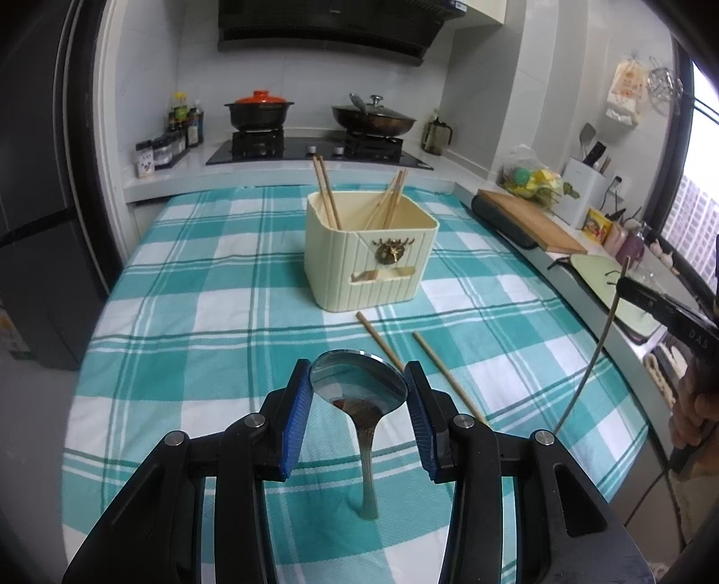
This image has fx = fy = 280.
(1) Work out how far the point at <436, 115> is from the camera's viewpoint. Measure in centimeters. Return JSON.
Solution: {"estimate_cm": 111.1}
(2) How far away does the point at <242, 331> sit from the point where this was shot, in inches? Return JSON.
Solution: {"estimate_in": 12.7}
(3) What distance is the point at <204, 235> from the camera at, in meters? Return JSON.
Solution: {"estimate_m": 0.473}
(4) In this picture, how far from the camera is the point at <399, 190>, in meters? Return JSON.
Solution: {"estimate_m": 0.402}
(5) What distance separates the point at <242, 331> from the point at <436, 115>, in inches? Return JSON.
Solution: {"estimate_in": 52.5}
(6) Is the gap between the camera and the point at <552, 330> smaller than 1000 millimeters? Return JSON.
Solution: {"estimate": true}
